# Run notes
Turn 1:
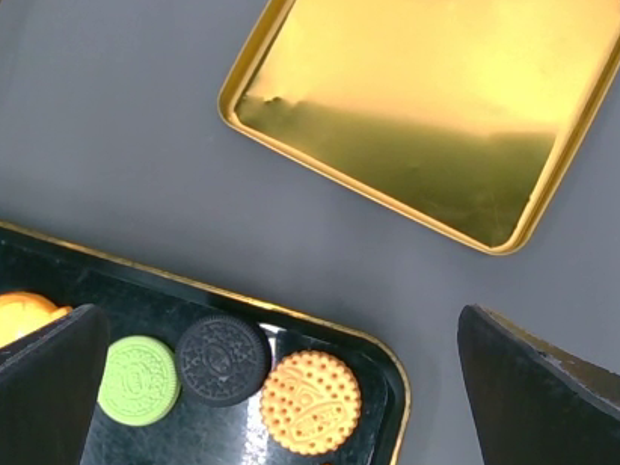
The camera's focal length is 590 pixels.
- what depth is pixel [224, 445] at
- Approximately 0.291m
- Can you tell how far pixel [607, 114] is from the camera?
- Approximately 0.302m
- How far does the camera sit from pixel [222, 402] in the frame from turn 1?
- Approximately 0.282m
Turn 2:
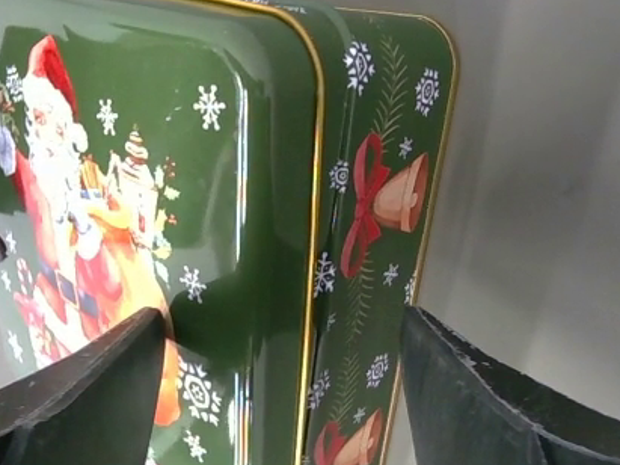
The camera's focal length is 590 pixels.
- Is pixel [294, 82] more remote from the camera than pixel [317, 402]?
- No
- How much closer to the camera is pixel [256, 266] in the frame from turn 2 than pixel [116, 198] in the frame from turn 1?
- 0.199m
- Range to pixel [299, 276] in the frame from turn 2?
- Approximately 0.131m
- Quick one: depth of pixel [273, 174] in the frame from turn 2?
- Approximately 0.116m
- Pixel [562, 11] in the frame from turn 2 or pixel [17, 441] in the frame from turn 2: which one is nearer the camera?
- Pixel [17, 441] in the frame from turn 2
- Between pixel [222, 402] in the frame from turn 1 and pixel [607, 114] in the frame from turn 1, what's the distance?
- Approximately 0.240m
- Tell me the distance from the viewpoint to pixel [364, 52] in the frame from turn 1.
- Approximately 0.319m
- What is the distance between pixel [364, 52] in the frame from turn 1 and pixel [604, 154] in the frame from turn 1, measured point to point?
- Approximately 0.133m
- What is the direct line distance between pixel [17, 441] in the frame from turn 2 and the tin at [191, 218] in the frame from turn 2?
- Approximately 0.066m
